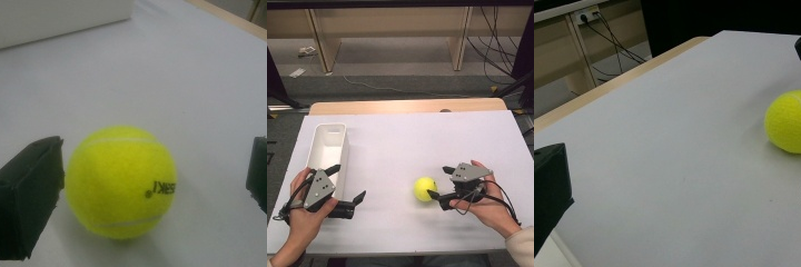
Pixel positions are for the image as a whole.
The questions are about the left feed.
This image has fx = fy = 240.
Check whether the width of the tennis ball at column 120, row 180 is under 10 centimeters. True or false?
true
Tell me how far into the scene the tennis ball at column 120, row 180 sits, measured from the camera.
around 0.117 meters
